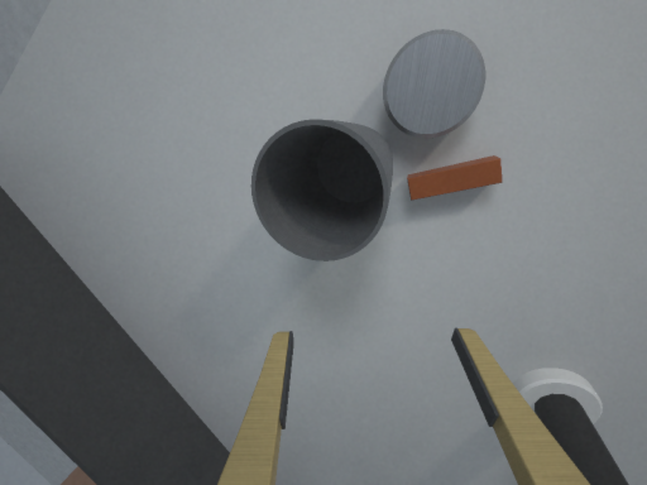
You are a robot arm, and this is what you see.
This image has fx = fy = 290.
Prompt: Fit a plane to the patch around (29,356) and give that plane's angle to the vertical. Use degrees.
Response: 0°.

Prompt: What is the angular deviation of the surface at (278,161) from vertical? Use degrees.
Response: 1°.

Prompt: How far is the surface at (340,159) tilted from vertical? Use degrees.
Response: 90°.

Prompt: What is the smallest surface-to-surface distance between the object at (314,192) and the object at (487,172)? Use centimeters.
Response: 1.5 cm.

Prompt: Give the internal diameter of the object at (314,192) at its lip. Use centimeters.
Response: 9.1 cm.

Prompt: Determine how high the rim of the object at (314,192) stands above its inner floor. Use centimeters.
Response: 14.0 cm.

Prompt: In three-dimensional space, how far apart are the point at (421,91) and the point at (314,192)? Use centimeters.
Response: 13.7 cm.

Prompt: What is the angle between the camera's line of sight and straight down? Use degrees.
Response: 28°.

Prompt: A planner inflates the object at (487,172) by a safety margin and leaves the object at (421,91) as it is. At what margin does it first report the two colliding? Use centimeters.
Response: 3.3 cm.

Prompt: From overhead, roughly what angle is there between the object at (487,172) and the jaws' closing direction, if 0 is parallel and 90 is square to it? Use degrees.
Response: 14°.

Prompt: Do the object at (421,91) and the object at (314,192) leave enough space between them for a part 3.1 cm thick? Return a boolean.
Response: False

